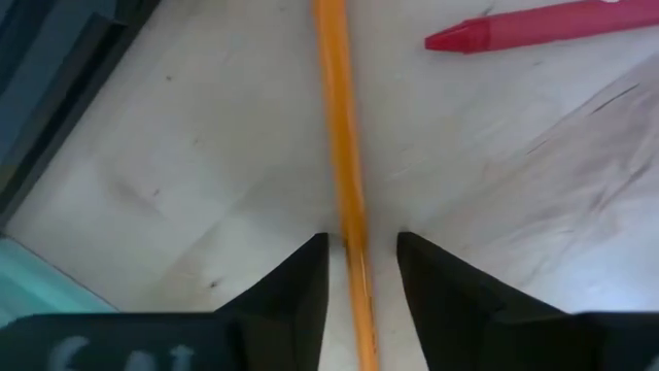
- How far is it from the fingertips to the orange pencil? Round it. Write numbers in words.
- three centimetres
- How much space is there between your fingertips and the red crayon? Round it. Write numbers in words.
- eight centimetres
